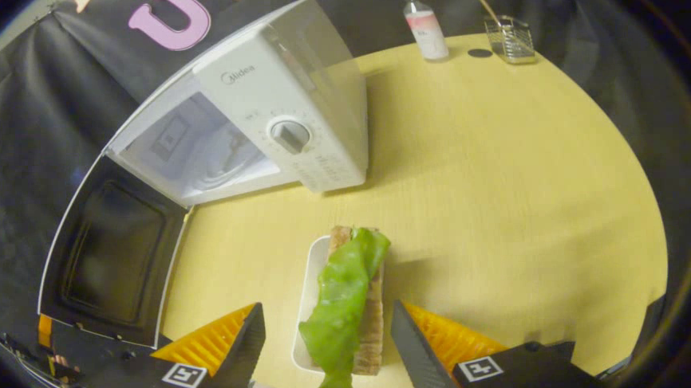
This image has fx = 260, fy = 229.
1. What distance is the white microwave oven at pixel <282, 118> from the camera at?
23.2 cm
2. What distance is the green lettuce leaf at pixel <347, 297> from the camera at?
11.7 cm
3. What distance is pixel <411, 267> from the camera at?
23.8 cm
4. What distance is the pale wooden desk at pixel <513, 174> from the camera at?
25.1 cm
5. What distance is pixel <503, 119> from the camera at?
30.2 cm
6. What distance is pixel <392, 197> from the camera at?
30.0 cm
